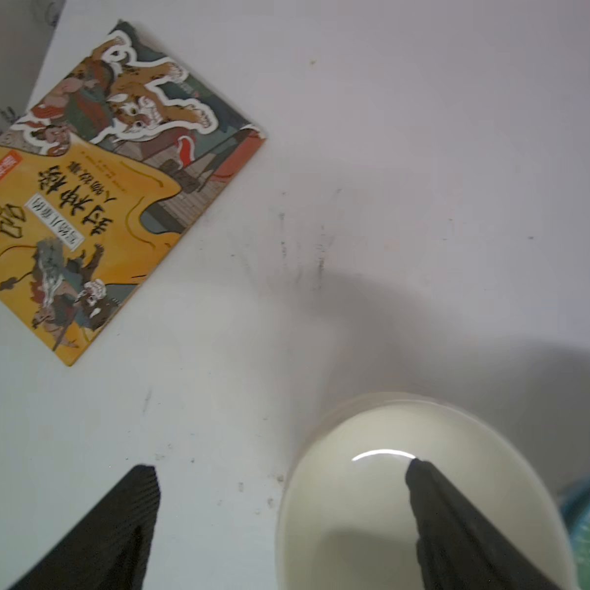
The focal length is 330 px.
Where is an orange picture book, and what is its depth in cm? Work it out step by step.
Location: (81, 195)
Endpoints: (26, 113), (168, 251)
Span in pixels = √((168 - 26)² + (251 - 113)²) = 198 px
Physical span ≈ 16.9 cm
Distance from the camera = focal length × physical span / span in pixels = 330 × 16.9 / 198 = 28.2 cm
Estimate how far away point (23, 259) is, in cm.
26.0
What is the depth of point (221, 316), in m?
0.25
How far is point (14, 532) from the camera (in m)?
0.23
